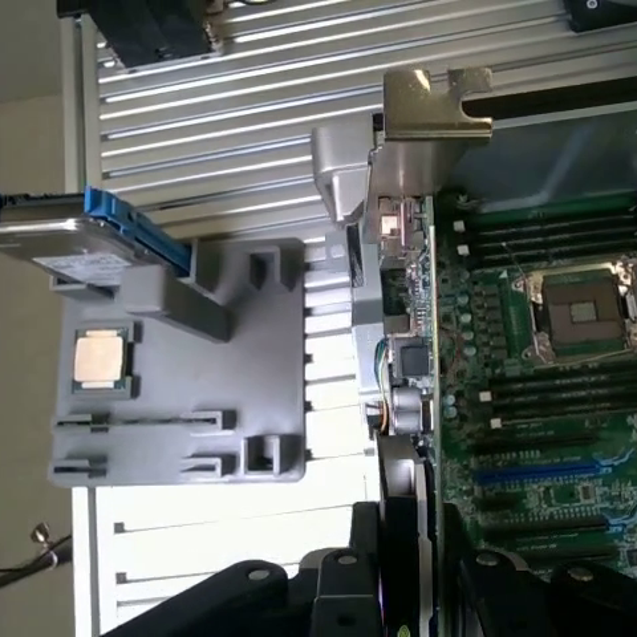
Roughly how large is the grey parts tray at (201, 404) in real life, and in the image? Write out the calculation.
Real size ≈ 21.2 cm
Edges: (60, 364), (303, 362)
Size in pixels = sqrt((303 - 60)^2 + (364 - 362)^2) = 243 px
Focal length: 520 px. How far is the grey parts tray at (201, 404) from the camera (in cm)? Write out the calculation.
Distance = focal length * real size / size in pixels = 520 * 21.2 / 243 = 45.4 cm
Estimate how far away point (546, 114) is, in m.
0.28
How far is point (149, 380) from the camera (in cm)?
44.2
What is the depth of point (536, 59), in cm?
47.5
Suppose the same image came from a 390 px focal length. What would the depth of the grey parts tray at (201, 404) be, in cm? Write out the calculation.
Distance = focal length * real size / size in pixels = 390 * 21.2 / 243 = 34.0 cm
